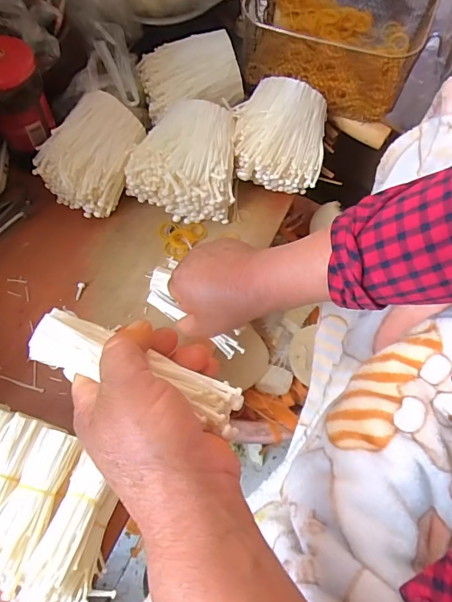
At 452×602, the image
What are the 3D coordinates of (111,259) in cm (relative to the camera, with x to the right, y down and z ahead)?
(-13.0, -4.7, 47.4)

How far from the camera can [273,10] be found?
1.788 feet

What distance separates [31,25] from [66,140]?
0.383 feet

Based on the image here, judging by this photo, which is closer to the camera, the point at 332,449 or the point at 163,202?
the point at 332,449

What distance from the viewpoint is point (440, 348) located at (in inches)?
11.61

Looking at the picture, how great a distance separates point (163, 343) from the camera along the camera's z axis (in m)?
0.27

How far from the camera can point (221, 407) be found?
25.1cm

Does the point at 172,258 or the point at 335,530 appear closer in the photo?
the point at 335,530

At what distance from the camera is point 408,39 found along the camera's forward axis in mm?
555

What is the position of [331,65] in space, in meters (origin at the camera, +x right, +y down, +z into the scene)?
(0.131, -0.293, 0.518)

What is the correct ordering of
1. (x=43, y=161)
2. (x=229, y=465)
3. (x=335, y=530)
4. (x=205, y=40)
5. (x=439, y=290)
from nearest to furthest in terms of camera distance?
(x=229, y=465) < (x=335, y=530) < (x=439, y=290) < (x=43, y=161) < (x=205, y=40)

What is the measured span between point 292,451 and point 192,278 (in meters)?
0.20

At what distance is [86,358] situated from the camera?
23.9cm

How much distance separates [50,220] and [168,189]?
14.3 cm

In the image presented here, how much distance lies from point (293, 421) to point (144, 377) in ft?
1.13

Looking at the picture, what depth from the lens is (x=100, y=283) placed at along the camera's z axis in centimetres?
46.1

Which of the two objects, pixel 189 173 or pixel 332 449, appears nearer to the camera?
pixel 332 449

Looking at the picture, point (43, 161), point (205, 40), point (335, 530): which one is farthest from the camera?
point (205, 40)

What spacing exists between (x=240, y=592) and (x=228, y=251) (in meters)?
0.27

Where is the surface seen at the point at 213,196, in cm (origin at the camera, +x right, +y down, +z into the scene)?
(-1.4, -11.6, 46.5)

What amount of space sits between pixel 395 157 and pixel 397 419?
25.4cm

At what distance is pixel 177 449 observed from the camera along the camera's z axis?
0.20m

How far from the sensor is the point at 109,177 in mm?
463
